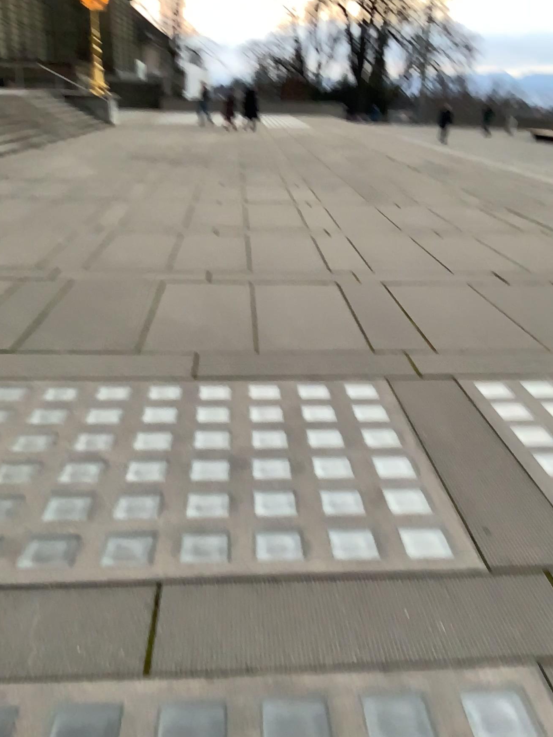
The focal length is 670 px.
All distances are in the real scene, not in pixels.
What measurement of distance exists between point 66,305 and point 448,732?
154 inches

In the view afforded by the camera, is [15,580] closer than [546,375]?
Yes

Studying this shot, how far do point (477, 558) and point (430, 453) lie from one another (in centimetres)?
72

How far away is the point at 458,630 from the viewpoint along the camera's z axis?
2.03 meters

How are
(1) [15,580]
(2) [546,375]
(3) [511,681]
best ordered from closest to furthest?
(3) [511,681] < (1) [15,580] < (2) [546,375]

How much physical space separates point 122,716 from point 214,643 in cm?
33

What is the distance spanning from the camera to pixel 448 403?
3.52m

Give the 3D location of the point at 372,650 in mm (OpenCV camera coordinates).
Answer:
(280, 819, 1953)

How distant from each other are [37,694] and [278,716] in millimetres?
633

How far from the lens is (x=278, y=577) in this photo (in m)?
2.20

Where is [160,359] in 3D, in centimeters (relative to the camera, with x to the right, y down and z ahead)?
(-68, -5, 397)

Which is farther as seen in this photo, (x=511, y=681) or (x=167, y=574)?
(x=167, y=574)

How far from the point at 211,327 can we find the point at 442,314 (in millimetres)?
1646

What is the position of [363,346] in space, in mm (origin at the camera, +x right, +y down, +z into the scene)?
(551, -140, 4270)

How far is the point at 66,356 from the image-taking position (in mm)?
3980

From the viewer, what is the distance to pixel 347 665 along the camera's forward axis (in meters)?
1.90

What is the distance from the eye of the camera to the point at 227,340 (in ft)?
14.1

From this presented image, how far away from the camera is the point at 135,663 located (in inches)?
74.8

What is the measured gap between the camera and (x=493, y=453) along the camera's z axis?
3.03 metres

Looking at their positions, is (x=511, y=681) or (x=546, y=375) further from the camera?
(x=546, y=375)

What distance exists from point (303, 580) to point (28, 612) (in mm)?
859

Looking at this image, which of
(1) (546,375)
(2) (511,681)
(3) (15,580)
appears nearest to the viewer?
(2) (511,681)

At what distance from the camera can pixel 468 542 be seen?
7.92ft
